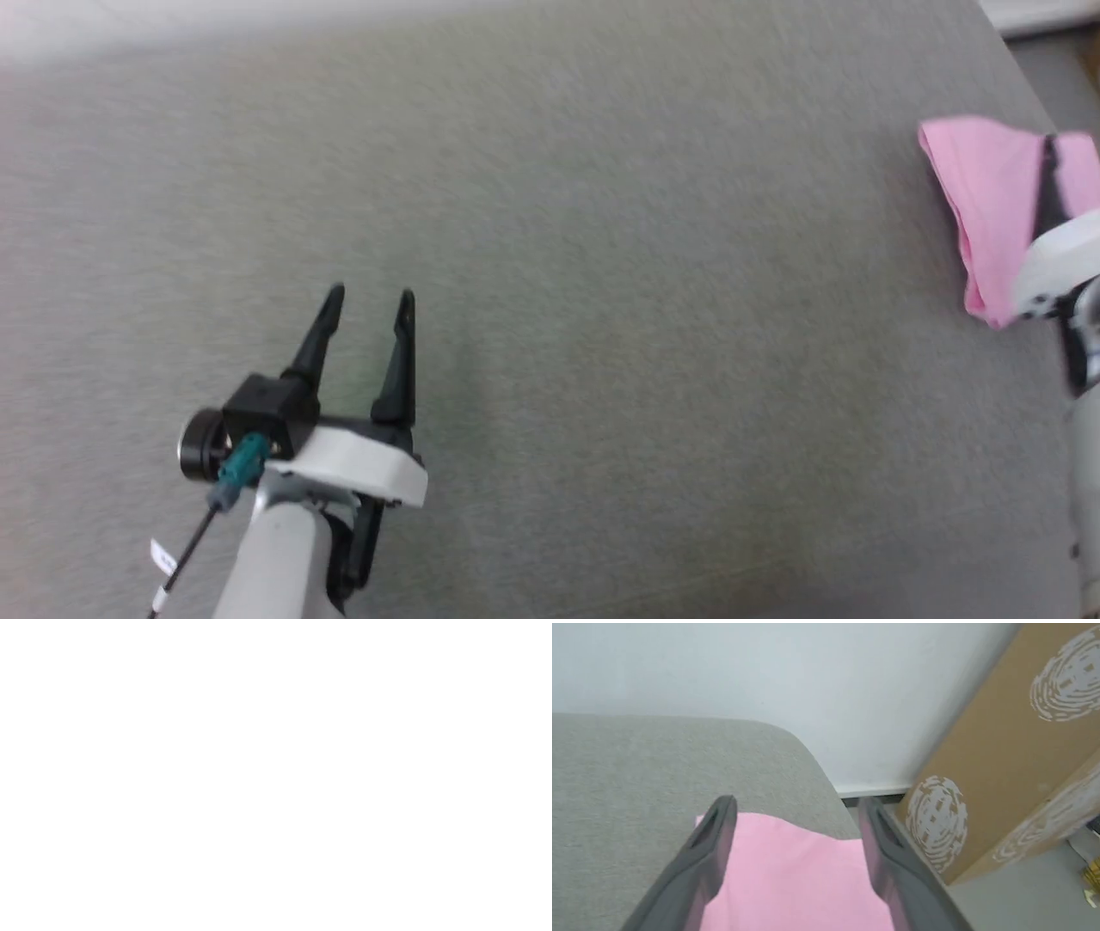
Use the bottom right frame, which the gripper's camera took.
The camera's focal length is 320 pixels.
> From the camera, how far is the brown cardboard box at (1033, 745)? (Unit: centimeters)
58.5 centimeters
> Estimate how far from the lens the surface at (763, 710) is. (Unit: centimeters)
56.5 centimeters
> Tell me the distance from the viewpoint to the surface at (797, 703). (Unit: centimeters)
58.5 centimeters
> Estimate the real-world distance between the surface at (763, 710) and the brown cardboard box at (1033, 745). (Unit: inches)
19.0 inches
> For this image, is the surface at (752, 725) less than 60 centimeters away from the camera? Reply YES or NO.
YES
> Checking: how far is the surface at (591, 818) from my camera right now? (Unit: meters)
0.234 meters
